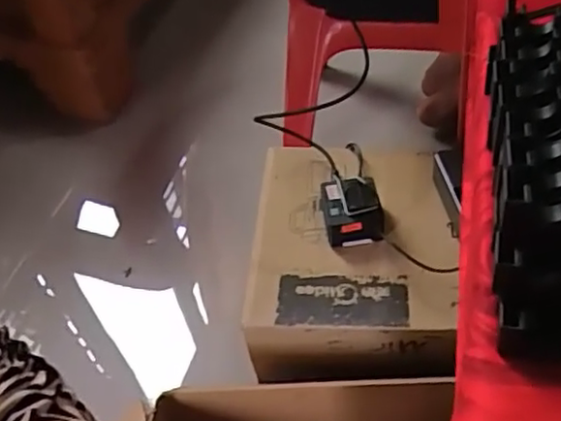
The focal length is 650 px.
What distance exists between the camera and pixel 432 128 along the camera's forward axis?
132.6 cm

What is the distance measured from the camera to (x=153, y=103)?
160.3cm

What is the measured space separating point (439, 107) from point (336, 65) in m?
0.246

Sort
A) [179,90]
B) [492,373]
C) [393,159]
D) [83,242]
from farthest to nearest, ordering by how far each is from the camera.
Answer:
[83,242], [179,90], [393,159], [492,373]

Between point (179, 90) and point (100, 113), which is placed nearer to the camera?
point (100, 113)

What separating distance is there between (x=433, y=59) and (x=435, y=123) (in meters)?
0.130

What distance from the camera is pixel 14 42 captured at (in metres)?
1.209

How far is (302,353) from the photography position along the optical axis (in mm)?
786

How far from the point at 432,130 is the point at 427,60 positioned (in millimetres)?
143

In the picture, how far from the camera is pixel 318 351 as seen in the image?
0.782m

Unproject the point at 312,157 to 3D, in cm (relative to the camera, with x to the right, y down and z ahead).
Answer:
(4.8, -7.8, 95.1)

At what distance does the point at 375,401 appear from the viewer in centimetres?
72.5

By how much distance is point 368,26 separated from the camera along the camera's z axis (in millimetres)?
962

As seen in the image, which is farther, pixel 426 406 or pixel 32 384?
pixel 426 406

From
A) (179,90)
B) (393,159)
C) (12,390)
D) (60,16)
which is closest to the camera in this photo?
(12,390)

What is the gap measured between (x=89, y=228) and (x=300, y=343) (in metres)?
1.182

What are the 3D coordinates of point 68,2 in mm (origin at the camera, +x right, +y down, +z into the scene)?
(-342, -338, 1095)

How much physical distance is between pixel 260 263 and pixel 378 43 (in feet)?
1.324

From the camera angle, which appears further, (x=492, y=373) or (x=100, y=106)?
(x=100, y=106)

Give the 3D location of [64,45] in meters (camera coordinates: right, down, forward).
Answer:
(-0.374, -0.289, 1.177)

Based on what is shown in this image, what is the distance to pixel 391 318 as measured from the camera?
755 mm

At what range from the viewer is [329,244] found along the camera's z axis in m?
0.837

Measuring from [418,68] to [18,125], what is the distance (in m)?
0.810
